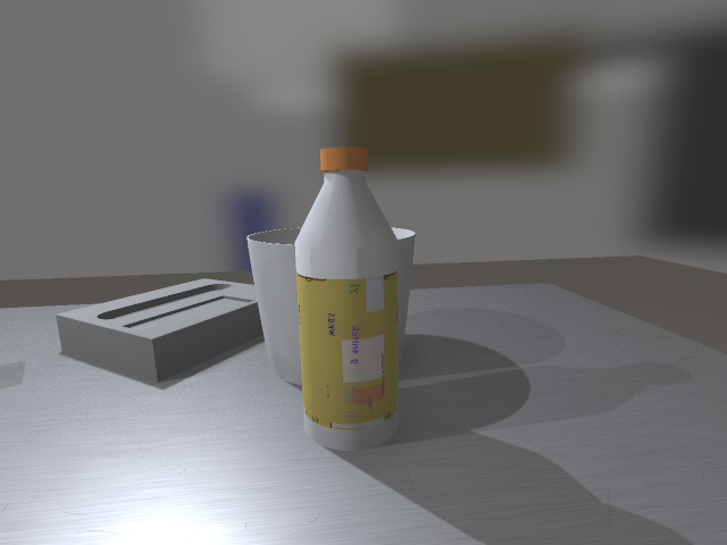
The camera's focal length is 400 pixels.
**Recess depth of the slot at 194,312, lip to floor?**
Approximately 0.4 cm

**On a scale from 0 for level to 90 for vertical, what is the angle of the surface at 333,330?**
Approximately 90°

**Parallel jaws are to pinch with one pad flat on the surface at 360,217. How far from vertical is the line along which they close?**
Approximately 61°

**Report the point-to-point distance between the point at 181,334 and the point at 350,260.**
Approximately 22.2 cm

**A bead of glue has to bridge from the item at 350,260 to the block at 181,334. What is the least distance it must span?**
Approximately 14.9 cm

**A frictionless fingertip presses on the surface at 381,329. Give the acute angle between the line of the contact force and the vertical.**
Approximately 90°

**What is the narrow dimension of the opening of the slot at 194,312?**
Approximately 5.1 cm

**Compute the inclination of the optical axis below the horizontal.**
Approximately 12°

